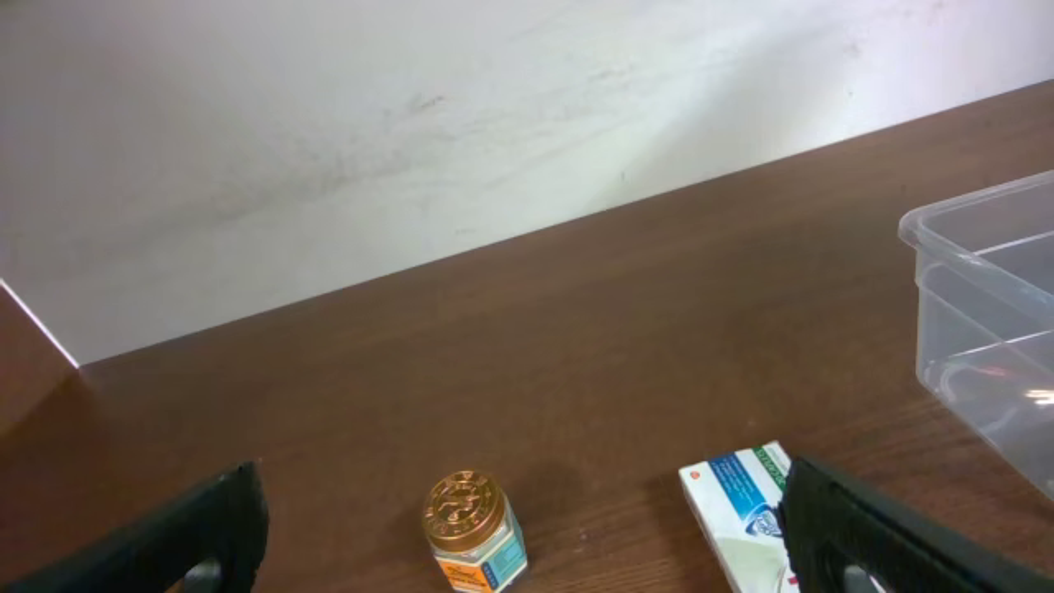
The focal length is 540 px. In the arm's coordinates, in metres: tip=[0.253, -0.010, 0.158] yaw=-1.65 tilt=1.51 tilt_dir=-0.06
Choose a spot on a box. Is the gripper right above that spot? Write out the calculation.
Box: pixel (733, 485)
Where the gripper would land: below the picture
Error right in the picture ≈ 0.061 m
Error up in the picture ≈ 0.105 m
Picture right, in the arm's axes = (cos(yaw), sin(yaw)) = (cos(-1.65), sin(-1.65)) = (-0.079, -0.997)
Picture up, in the arm's axes = (-sin(yaw), cos(yaw)) = (0.997, -0.079)
Move = error right × picture right + error up × picture up = 0.061 × (-0.079, -0.997) + 0.105 × (0.997, -0.079) = (0.100, -0.069) m
New position = tip + move = (0.253, -0.010) + (0.100, -0.069) = (0.353, -0.079) m
Length of the move = √(0.100² + (-0.069)²) = 0.121 m
Lined up (within 0.02 m)? 0.121 ≥ 0.02, so no
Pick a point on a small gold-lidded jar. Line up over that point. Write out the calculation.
Small gold-lidded jar: pixel (473, 534)
Where the gripper would land: below the picture
Error right in the picture ≈ -0.057 m
Error up in the picture ≈ 0.087 m
Picture right, in the arm's axes = (cos(yaw), sin(yaw)) = (cos(-1.65), sin(-1.65)) = (-0.079, -0.997)
Picture up, in the arm's axes = (-sin(yaw), cos(yaw)) = (0.997, -0.079)
Move = error right × picture right + error up × picture up = -0.057 × (-0.079, -0.997) + 0.087 × (0.997, -0.079) = (0.091, 0.050) m
New position = tip + move = (0.253, -0.010) + (0.091, 0.050) = (0.344, 0.040) m
Length of the move = √(0.091² + 0.050²) = 0.104 m
Already lined up (within 0.02 m)? 0.104 ≥ 0.02, so no
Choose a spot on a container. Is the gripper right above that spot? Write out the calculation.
Container: pixel (979, 236)
Where the gripper would land: below the picture
Error right in the picture ≈ 0.212 m
Error up in the picture ≈ 0.183 m
Picture right, in the arm's axes = (cos(yaw), sin(yaw)) = (cos(-1.65), sin(-1.65)) = (-0.079, -0.997)
Picture up, in the arm's axes = (-sin(yaw), cos(yaw)) = (0.997, -0.079)
Move = error right × picture right + error up × picture up = 0.212 × (-0.079, -0.997) + 0.183 × (0.997, -0.079) = (0.166, -0.226) m
New position = tip + move = (0.253, -0.010) + (0.166, -0.226) = (0.419, -0.236) m
Length of the move = √(0.166² + (-0.226)²) = 0.280 m
Lined up (within 0.02 m)? 0.280 ≥ 0.02, so no
